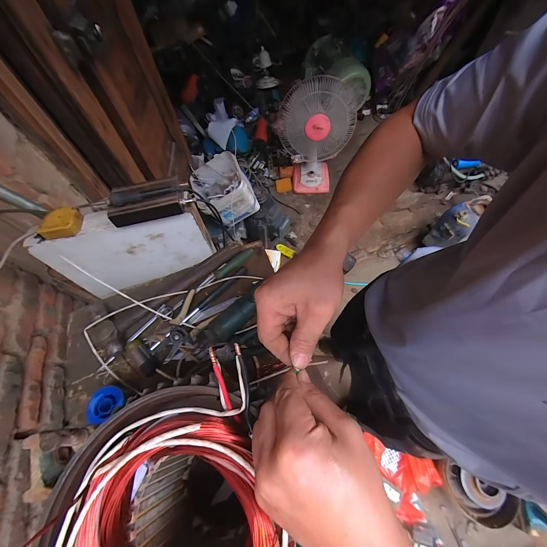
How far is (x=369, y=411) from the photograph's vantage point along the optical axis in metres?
0.47

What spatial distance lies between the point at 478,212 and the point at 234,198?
108.7cm

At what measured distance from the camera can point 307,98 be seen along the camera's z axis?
1232 millimetres

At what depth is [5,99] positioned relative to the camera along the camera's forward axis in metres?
0.58

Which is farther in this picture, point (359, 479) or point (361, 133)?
point (361, 133)

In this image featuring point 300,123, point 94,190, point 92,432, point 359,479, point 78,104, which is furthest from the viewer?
point 300,123

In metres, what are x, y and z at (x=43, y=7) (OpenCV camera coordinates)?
(-0.518, -0.598, 0.582)

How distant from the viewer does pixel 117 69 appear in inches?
31.00

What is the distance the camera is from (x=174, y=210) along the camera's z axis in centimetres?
53.6

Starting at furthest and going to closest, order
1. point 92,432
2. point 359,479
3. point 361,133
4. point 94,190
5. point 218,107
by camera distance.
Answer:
point 361,133 → point 218,107 → point 94,190 → point 92,432 → point 359,479

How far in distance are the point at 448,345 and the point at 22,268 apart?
98.9 centimetres

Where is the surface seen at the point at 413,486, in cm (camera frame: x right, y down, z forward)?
(55.8, 85.4, 103.7)

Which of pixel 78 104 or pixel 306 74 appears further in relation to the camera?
pixel 306 74

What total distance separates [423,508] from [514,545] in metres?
0.32

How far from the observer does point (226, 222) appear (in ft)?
3.86

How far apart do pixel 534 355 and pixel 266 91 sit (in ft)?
7.22

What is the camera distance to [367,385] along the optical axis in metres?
0.46

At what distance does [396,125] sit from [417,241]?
1.37 metres

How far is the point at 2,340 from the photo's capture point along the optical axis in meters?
0.60

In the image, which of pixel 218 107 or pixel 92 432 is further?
pixel 218 107

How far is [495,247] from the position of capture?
0.22 metres

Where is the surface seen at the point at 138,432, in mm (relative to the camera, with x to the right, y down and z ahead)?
(-123, 144, 236)

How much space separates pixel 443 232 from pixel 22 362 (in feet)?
5.19
